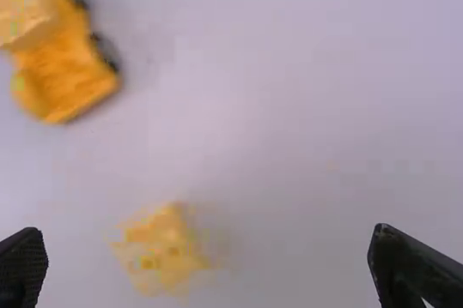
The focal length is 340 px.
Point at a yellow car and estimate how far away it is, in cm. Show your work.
Location: (35, 15)
Endpoints: (13, 60), (88, 22)
Apparent size = sqrt((88 - 13)^2 + (60 - 22)^2) = 84 px
Actual size ≈ 5.2 cm
Distance from the camera = focal length * actual size / apparent size = 340 * 5.2 / 84 = 21.0 cm
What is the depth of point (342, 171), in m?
0.20
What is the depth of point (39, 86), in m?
0.20
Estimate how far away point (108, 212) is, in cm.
21.3
